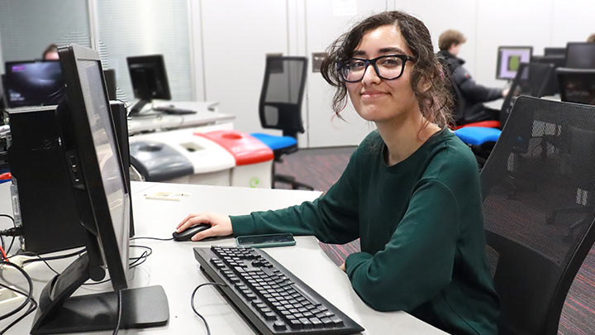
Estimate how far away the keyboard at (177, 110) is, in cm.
440.2
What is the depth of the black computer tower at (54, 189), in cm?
136.1
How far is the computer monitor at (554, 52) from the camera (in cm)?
654.7
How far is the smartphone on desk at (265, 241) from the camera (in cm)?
153.7
